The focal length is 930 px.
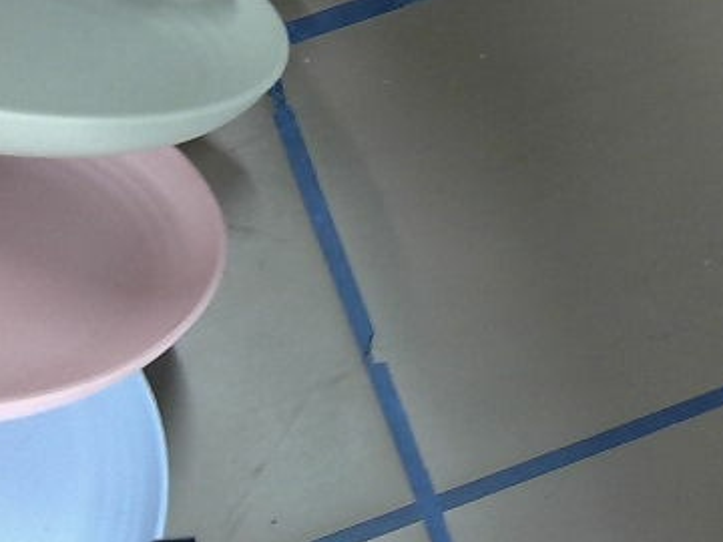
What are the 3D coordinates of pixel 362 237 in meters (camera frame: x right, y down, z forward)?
(0.001, -0.016, 0.438)

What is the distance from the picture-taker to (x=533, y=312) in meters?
0.45

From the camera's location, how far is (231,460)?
0.45 m

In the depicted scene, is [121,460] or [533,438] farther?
[533,438]

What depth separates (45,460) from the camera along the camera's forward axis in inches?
16.37

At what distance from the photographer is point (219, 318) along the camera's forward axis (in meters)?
0.44

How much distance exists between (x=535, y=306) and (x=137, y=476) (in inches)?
7.79

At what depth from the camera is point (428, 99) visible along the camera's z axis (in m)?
0.43

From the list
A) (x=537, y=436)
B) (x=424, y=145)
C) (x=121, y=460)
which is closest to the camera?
(x=121, y=460)

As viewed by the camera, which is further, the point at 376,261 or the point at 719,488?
the point at 719,488

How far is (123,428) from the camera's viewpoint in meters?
0.40

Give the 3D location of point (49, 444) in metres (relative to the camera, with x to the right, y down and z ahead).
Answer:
(-0.135, 0.075, 0.415)

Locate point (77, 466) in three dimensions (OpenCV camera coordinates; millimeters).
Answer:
(-122, 84, 413)

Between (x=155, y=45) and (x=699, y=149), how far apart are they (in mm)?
261

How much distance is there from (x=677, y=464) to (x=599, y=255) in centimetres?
11.8

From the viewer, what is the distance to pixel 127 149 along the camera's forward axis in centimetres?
26.8

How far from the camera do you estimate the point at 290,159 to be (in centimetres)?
42.9

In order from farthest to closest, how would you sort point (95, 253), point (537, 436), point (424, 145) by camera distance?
point (537, 436)
point (424, 145)
point (95, 253)

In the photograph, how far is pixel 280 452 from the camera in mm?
455

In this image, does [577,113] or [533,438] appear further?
[533,438]

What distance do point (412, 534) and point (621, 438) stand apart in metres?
0.12

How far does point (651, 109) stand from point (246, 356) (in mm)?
226

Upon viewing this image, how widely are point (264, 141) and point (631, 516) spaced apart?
0.27 meters
